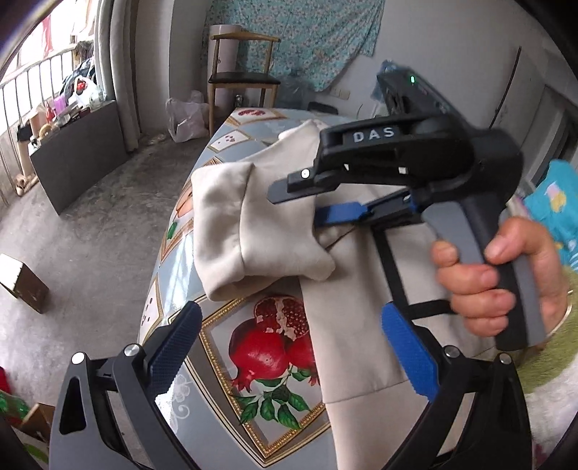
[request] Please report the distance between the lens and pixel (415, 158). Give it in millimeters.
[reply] around 92 mm
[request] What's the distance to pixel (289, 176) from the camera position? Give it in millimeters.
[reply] around 138 mm
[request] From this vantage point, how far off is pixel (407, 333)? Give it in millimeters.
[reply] around 79 mm
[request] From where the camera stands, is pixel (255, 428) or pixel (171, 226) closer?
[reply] pixel (255, 428)
